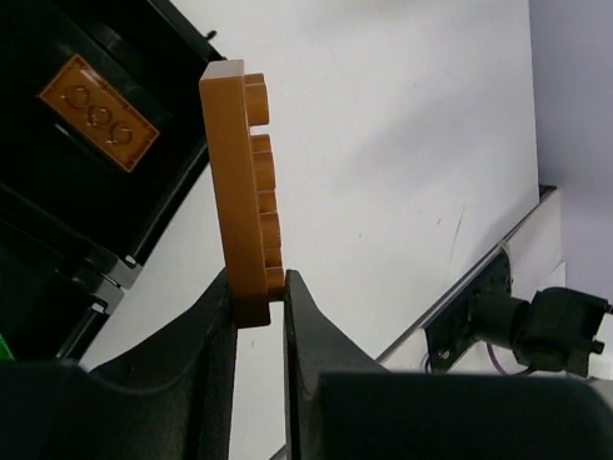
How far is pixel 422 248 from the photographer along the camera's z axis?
21.26 inches

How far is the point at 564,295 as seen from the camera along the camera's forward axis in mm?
535

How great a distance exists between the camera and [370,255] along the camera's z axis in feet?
1.562

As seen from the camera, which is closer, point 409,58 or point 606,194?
point 409,58

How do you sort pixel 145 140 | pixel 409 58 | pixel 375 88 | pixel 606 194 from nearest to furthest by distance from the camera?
pixel 145 140, pixel 375 88, pixel 409 58, pixel 606 194

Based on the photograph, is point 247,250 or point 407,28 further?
point 407,28

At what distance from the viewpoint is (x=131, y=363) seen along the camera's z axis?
0.253 ft

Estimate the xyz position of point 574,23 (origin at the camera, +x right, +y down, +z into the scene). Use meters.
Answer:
(0.354, -0.273, 0.652)

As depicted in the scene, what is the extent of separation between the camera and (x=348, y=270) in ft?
1.496

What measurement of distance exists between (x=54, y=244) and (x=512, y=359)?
70.2 centimetres

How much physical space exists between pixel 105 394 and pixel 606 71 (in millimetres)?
773

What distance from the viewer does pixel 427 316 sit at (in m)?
0.564

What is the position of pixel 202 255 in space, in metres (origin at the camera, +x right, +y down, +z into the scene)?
(-0.073, 0.018, 0.340)

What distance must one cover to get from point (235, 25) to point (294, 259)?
185mm

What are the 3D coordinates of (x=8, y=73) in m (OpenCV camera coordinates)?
(-0.152, -0.080, 0.238)

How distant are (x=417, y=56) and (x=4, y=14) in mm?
368

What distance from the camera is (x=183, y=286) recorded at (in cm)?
33.3

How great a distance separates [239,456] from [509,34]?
57.0 cm

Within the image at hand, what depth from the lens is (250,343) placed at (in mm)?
384

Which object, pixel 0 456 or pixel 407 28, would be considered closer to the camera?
pixel 0 456

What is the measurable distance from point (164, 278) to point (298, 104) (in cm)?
16.9

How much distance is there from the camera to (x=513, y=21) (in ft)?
2.024

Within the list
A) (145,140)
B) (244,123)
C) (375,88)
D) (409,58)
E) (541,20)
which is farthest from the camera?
(541,20)
